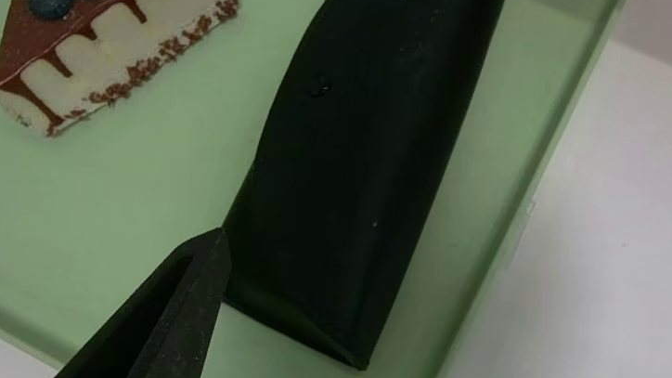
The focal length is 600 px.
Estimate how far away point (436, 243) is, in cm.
23.7
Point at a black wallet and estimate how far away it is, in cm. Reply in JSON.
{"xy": [336, 196], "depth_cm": 20.2}
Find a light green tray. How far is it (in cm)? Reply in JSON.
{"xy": [22, 224], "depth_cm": 24.0}
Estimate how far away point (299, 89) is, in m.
0.220
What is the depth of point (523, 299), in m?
0.234
